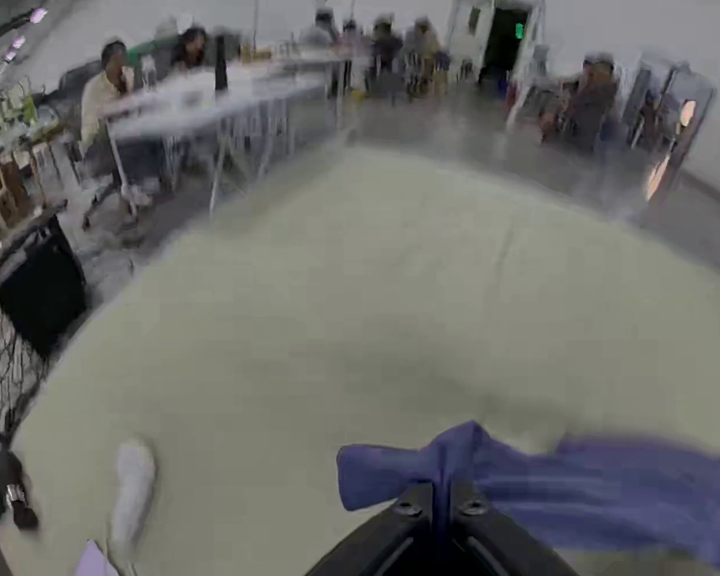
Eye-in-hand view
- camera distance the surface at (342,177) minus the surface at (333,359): 45.6 centimeters.
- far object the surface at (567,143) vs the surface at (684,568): The surface at (567,143).
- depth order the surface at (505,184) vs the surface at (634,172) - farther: The surface at (634,172).
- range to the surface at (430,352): 46.0 centimeters.
